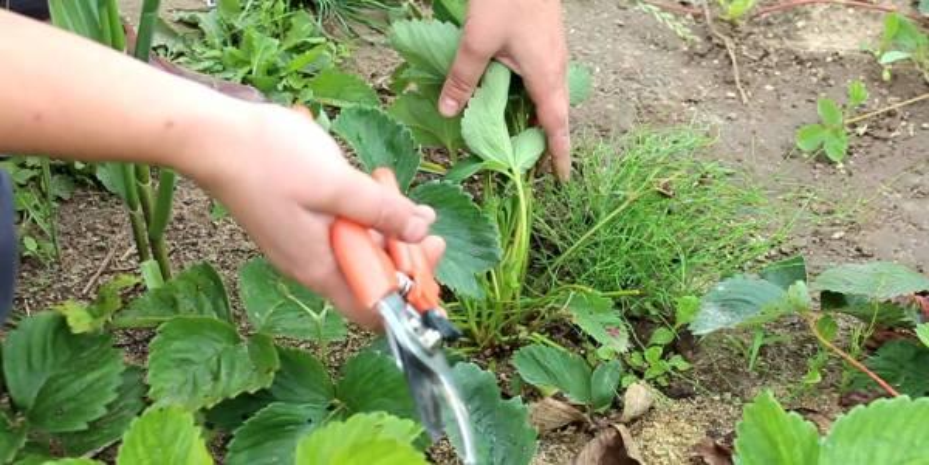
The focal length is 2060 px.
Please tell me whether the grass clump near (649, 220) or the orange shear handle near (381, 262) is farther from the camera.
1. the grass clump
2. the orange shear handle
Answer: 1
Does the grass clump near (649, 220) measure wider than 26 centimetres across?
1. No
2. Yes
Answer: 1
Can you estimate how long the green leaf near (206, 363) is?
1. 7 centimetres
2. 3 centimetres
3. 5 centimetres
Answer: 1
The small plant sprout near (832, 124) — how long is it?
1. 11 centimetres
2. 6 centimetres
Answer: 2
